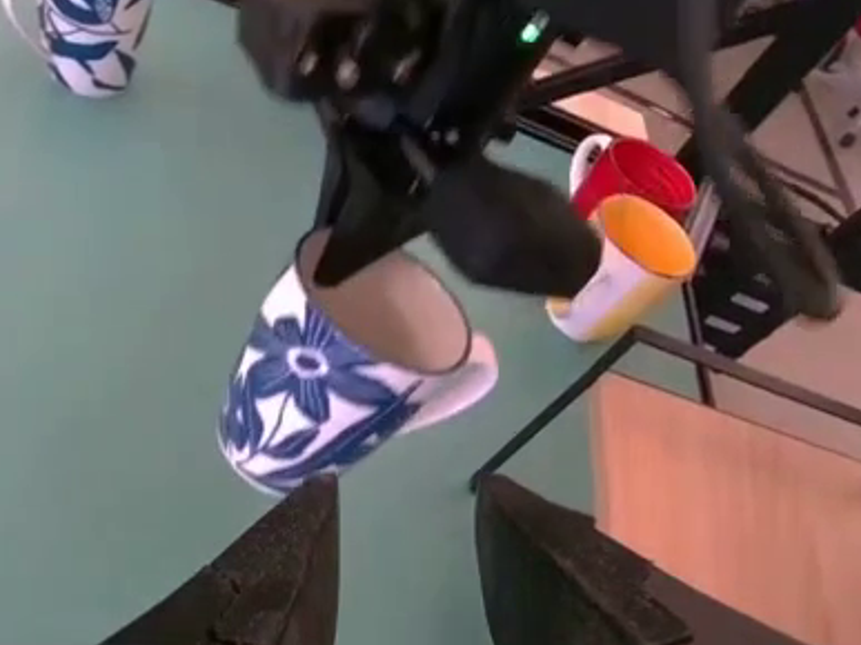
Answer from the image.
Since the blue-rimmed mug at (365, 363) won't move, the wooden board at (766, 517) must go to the left in the image to meet it.
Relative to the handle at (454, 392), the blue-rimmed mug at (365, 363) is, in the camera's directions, 3.7cm left, 1.1cm up and 2.3cm back.
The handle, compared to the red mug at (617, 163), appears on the left side in the image.
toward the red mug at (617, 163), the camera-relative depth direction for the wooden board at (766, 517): farther
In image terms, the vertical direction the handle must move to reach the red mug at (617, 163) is up.
